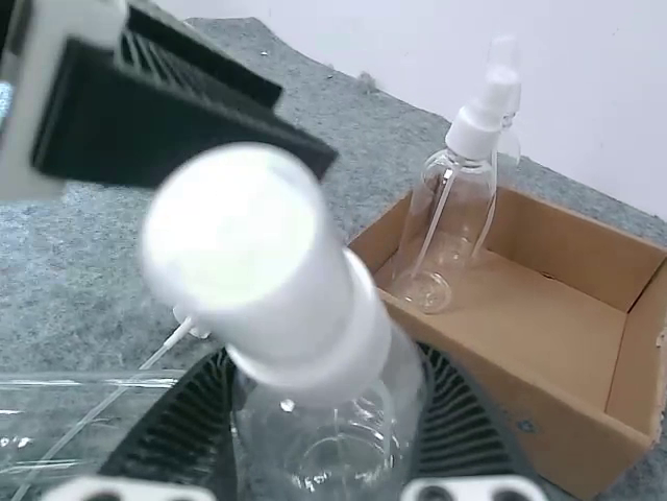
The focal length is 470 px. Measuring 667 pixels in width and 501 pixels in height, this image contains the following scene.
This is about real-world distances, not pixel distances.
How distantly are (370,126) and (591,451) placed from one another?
0.357 meters

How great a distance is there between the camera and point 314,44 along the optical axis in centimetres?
59.2

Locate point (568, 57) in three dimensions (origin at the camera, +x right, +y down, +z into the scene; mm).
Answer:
(191, -164, 400)

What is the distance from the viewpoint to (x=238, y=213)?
0.217ft

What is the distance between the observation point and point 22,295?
0.255 metres

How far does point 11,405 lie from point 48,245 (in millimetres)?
109

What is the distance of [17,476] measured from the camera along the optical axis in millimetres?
188

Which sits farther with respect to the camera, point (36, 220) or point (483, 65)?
point (483, 65)

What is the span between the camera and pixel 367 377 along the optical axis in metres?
0.095

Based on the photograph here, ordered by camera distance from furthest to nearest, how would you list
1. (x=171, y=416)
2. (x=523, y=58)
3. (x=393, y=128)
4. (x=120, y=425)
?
1. (x=393, y=128)
2. (x=523, y=58)
3. (x=120, y=425)
4. (x=171, y=416)

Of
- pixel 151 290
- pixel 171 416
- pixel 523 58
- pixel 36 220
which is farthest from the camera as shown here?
pixel 523 58

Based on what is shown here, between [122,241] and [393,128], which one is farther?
[393,128]

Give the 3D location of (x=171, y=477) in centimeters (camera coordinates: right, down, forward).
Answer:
(-2.9, 3.8, 8.0)

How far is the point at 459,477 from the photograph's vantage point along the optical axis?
79mm

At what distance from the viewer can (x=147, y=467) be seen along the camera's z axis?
0.079 metres

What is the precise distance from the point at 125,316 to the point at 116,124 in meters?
0.197

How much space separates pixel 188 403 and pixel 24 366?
0.178m

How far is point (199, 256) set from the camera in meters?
0.064

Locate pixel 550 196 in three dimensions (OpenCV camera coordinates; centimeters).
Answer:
(18.0, -4.7, 41.0)

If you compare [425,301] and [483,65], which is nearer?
[425,301]

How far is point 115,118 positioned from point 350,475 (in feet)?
0.285

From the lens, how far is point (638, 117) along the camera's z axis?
382 mm

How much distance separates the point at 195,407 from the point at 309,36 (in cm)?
58.2
